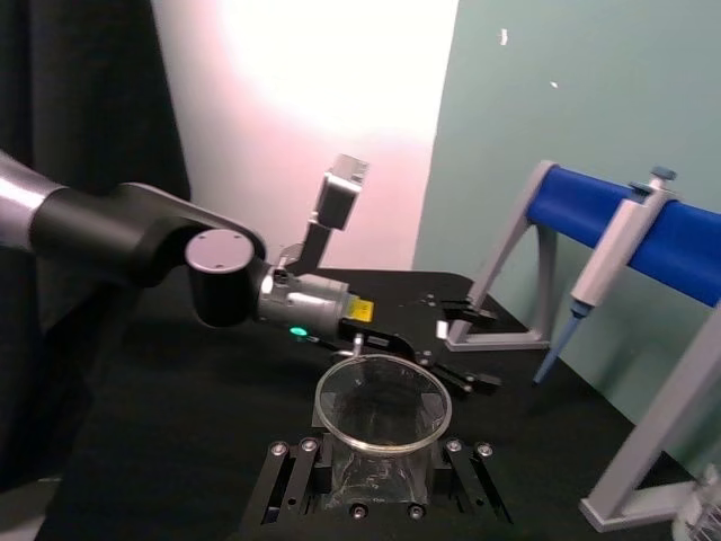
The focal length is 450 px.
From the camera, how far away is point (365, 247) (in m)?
1.16

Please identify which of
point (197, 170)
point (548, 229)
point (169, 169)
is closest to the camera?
point (548, 229)

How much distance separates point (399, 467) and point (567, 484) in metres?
0.37

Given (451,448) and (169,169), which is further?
(169,169)

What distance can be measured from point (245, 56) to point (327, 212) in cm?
75.8

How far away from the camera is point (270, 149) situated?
3.316ft

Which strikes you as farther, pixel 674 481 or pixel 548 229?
pixel 548 229

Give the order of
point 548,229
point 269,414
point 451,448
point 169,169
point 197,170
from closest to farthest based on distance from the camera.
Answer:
1. point 451,448
2. point 269,414
3. point 548,229
4. point 169,169
5. point 197,170

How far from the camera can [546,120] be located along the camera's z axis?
27.25 inches

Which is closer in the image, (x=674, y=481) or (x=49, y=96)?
(x=674, y=481)

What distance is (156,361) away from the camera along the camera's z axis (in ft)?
1.70

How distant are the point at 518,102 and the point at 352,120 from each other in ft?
1.29

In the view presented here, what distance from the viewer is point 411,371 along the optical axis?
170 mm

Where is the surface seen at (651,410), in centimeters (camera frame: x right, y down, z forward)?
(24.1, 11.5, 36.0)

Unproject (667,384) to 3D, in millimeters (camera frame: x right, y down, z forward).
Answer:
(249, 92, 353)

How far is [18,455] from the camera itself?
0.81 meters

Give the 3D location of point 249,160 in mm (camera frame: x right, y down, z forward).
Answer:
(-247, -252, 1014)

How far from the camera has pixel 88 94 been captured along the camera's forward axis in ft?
2.10

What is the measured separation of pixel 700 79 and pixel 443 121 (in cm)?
61.1

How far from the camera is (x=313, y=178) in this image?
1.06 metres

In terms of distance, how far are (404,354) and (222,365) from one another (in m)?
0.24

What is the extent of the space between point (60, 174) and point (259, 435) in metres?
0.50

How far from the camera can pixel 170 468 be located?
15.00 inches
